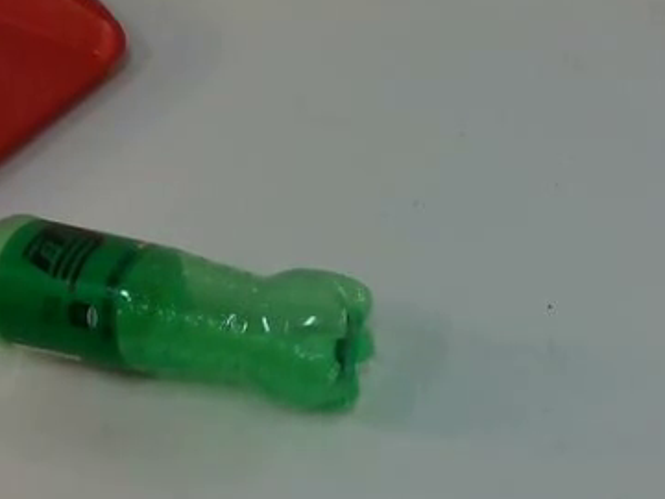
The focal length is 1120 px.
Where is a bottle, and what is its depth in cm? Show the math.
Pixel: (108, 300)
Edges: (103, 364), (127, 239)
Size in the image = √((127 − 103)² + (364 − 239)²) = 127 px
Actual size ≈ 5.5 cm
Distance = focal length × actual size ÷ size in the image = 1120 × 5.5 ÷ 127 = 48.5 cm
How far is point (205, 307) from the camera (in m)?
0.469
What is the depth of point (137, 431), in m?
0.490
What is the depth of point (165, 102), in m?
0.645
